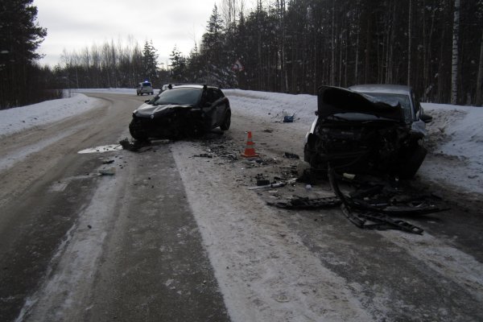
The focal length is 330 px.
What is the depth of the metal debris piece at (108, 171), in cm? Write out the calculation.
Edge pixels: (98, 171), (115, 171)
Physical span ≈ 33.2 cm
Span in the image = 115 − 98 = 17 px
Depth = focal length × physical span ÷ span in the image = 330 × 33.2 ÷ 17 = 644.5 cm
